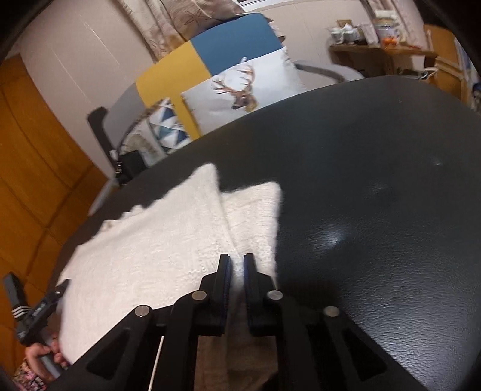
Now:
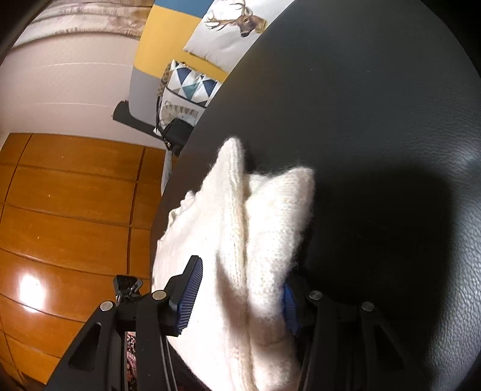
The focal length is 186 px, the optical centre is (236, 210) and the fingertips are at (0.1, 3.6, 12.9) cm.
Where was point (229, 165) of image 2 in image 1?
[209, 177]
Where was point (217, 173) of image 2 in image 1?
[195, 181]
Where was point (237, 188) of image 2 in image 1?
[218, 191]
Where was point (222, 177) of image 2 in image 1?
[202, 183]
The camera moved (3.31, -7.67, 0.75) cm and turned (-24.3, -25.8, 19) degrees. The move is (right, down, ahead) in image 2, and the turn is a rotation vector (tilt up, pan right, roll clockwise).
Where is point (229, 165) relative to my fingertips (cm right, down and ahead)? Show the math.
Match in image 1: (209, 177)
Lens distortion: small
Without the rotation = (209, 177) rotated by (24.3, 25.8, -19) degrees = (270, 79)
Parallax in y = 79 - 165 = -86 px
Pixels from centre = 79 - 210 = -131 px
Depth = (focal length · move down - pixels from centre · move ahead) / parallax = (186 · (-7.67) - (-131) · 0.75) / (-86) = (-1426.62 - (-98.25)) / (-86) = -1328.37 / (-86) = 15.4 cm
Right of the camera = (x - centre x) · depth / focal length = (229 - 236) · 15.4 / 186 = -0.6 cm
Down from the camera = (y - centre y) · depth / focal length = (165 - 210) · 15.4 / 186 = -3.7 cm
From the fingertips = (right, down, depth) - fingertips = (-0.6, -3.7, 15.4) - (0.1, 3.6, 12.9) = (-0.7, -7.3, 2.5) cm
Is that point where the fingertips would close? no
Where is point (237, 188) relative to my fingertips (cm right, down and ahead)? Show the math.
Match in image 1: (218, 191)
Lens distortion: small
Without the rotation = (218, 191) rotated by (24.3, 25.8, -19) degrees = (286, 92)
Parallax in y = 92 - 188 = -96 px
Pixels from centre = 92 - 210 = -118 px
Depth = (focal length · move down - pixels from centre · move ahead) / parallax = (186 · (-7.67) - (-118) · 0.75) / (-96) = (-1426.62 - (-88.5)) / (-96) = -1338.12 / (-96) = 13.9 cm
Right of the camera = (x - centre x) · depth / focal length = (237 - 236) · 13.9 / 186 = 0.1 cm
Down from the camera = (y - centre y) · depth / focal length = (188 - 210) · 13.9 / 186 = -1.6 cm
From the fingertips = (right, down, depth) - fingertips = (0.1, -1.6, 13.9) - (0.1, 3.6, 12.9) = (0.0, -5.2, 1.0) cm
Is that point where the fingertips would close? no
